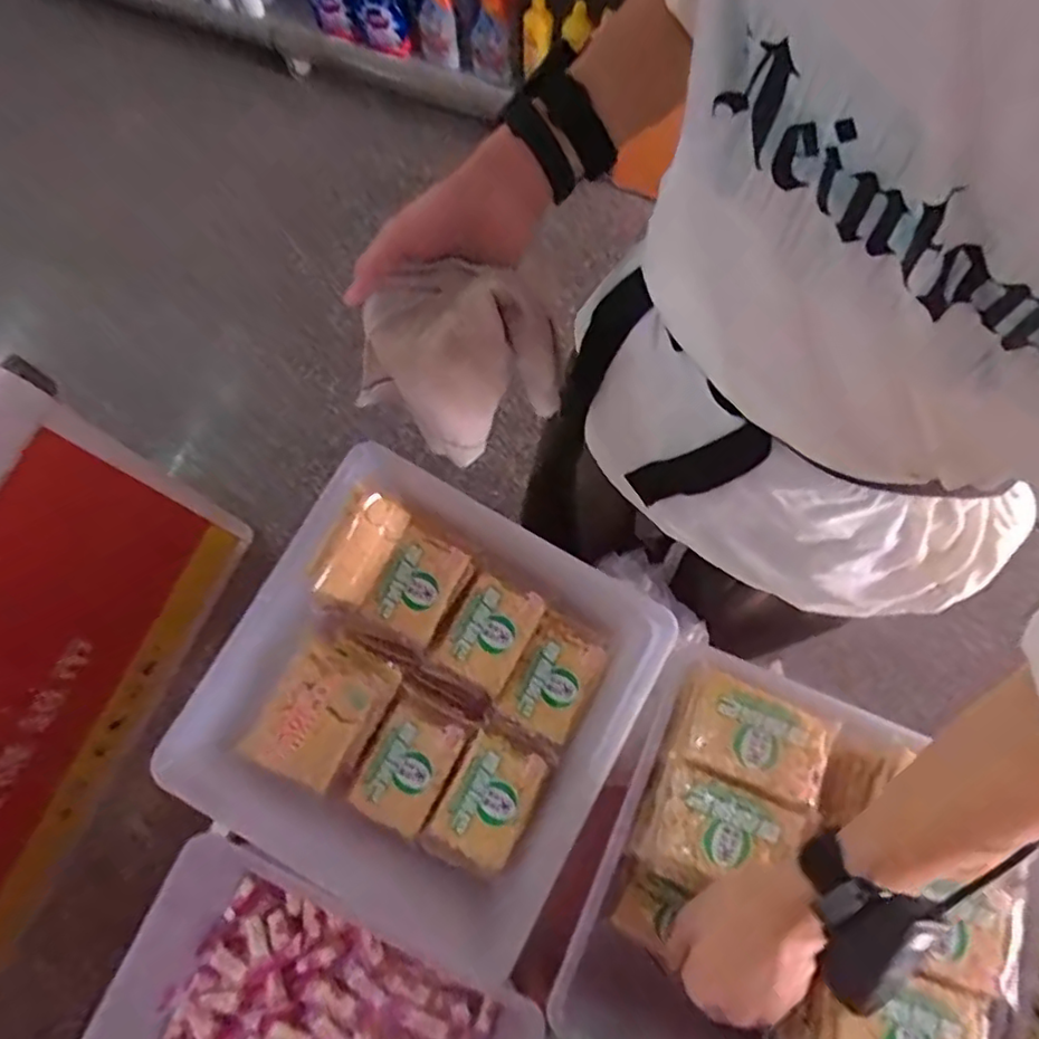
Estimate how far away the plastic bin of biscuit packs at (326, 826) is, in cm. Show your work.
Opposite edges: (521, 529), (318, 886)
Actual size ≈ 33.9 cm
Apparent size = √((521 - 318)² + (886 - 529)²) = 411 px
Focal length ≈ 660 px
Distance from the camera = focal length × actual size / apparent size = 660 × 33.9 / 411 = 54.4 cm
